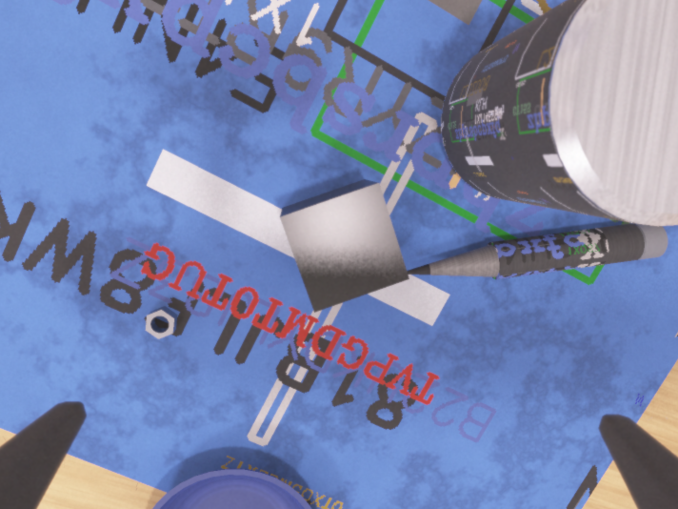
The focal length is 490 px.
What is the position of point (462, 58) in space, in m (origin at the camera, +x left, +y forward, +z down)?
(-0.058, 0.233, -0.092)

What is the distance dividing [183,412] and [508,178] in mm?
192

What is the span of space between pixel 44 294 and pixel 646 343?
0.311 m

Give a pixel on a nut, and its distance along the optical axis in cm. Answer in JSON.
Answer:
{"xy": [155, 328], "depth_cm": 24.0}

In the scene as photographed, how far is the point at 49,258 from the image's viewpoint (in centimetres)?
23.3

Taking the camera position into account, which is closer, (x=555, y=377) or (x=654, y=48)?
(x=654, y=48)

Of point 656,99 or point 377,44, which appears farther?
point 377,44

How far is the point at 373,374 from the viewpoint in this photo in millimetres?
258

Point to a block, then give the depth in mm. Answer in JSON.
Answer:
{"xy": [344, 244], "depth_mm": 201}

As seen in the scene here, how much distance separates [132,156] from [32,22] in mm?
68

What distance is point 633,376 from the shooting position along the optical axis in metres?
0.272

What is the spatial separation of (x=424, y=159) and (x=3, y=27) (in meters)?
0.195

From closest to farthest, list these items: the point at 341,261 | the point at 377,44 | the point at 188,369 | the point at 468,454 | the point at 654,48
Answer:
1. the point at 654,48
2. the point at 341,261
3. the point at 377,44
4. the point at 188,369
5. the point at 468,454

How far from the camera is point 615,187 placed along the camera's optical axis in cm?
13.6

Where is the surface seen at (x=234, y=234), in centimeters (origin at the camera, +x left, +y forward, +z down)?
(5.0, 23.8, -1.0)

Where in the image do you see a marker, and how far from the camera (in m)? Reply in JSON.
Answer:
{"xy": [554, 253], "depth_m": 0.235}

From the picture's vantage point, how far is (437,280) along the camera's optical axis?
0.826 feet

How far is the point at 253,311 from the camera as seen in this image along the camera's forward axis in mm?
246

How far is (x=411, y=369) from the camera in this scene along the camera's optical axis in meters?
0.259

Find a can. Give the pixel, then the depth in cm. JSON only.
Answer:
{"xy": [577, 111], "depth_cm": 13.1}

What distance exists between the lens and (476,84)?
19.1 cm
